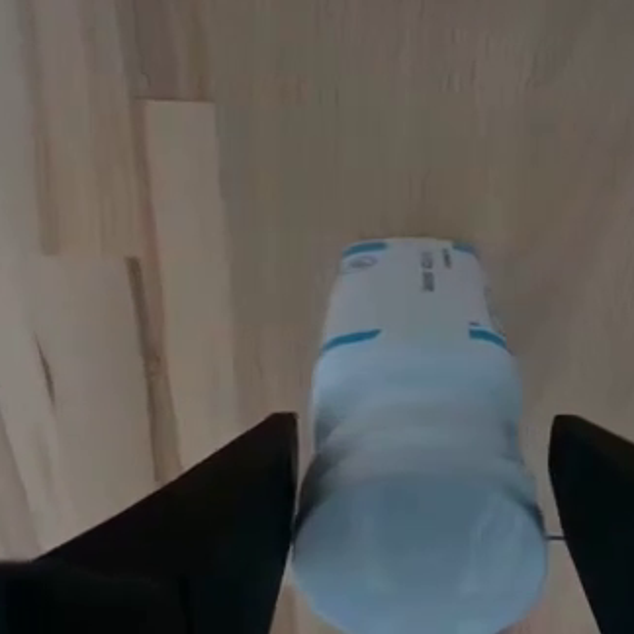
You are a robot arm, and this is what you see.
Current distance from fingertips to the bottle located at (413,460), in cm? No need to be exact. Approximately 2 cm.
